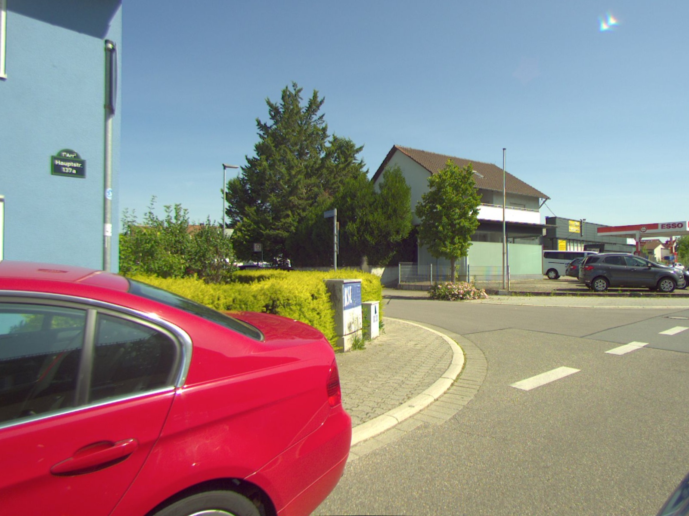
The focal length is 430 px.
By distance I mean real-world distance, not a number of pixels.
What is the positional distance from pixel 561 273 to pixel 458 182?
1530 centimetres

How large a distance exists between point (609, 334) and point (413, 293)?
42.2 feet

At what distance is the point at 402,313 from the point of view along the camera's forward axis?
39.4 ft

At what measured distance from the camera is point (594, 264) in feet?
59.8

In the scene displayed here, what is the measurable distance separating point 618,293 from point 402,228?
42.1ft

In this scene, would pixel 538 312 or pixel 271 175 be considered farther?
pixel 271 175

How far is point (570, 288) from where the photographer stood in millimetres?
19402

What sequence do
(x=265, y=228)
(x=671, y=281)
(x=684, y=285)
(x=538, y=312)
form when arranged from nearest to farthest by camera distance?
1. (x=538, y=312)
2. (x=671, y=281)
3. (x=684, y=285)
4. (x=265, y=228)

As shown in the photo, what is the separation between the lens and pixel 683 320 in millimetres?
10228

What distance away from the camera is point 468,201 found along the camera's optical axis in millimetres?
18503

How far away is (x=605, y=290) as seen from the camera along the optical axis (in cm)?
1787

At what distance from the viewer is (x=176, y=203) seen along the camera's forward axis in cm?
1409

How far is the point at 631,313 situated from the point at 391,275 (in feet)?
56.6

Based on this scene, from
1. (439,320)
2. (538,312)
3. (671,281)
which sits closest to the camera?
(439,320)

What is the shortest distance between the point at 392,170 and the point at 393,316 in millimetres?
18360

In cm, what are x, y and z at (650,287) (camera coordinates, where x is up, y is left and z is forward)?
(-130, -1391, 1878)

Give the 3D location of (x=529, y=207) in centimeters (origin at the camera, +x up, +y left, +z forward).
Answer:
(332, -1252, 2824)

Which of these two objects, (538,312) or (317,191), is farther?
(317,191)

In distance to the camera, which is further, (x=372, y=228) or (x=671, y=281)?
(x=372, y=228)

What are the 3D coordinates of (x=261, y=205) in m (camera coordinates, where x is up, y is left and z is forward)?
(4.89, 7.97, 41.61)

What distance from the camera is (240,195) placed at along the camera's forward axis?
36504mm

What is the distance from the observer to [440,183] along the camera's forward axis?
58.9 feet

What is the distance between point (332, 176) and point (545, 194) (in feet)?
58.8
